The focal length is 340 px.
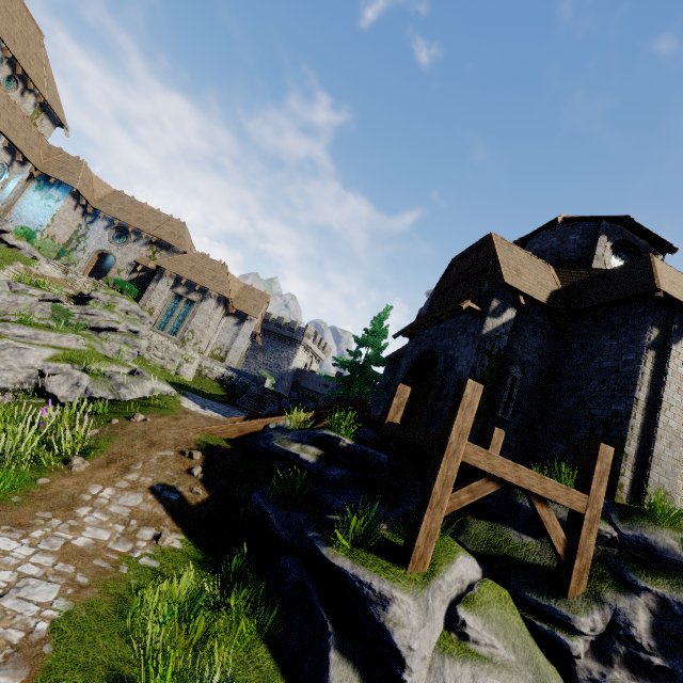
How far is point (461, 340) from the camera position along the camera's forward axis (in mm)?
12562

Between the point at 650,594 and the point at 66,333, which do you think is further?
the point at 66,333

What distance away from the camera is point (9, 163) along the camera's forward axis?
25875mm

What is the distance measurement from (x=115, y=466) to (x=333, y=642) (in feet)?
20.3

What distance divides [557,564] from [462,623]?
2.38 metres

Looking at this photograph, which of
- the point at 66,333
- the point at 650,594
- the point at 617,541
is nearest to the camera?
the point at 650,594

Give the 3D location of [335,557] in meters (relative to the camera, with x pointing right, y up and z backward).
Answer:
(-0.09, -3.41, -5.38)

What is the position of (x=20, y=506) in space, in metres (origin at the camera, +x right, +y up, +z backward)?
(-5.61, -2.88, -5.97)

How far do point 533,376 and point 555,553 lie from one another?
6.86 m

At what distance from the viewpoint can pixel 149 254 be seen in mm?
32219

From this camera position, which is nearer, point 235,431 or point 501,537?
point 501,537

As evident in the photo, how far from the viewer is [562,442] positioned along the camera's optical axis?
10.4 meters

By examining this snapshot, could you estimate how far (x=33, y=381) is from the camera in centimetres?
1148

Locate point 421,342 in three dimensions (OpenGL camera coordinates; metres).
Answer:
(3.77, -0.03, -16.17)

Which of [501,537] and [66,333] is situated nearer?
[501,537]

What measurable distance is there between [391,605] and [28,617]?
446 cm

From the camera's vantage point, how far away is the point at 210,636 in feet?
14.4

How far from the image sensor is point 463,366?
1155 centimetres

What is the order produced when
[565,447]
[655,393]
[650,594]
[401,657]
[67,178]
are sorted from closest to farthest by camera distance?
[401,657]
[650,594]
[655,393]
[565,447]
[67,178]

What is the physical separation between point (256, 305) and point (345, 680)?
3195 centimetres

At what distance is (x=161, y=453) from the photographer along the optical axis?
8883 millimetres

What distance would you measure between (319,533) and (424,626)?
2053 mm

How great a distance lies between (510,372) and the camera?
456 inches
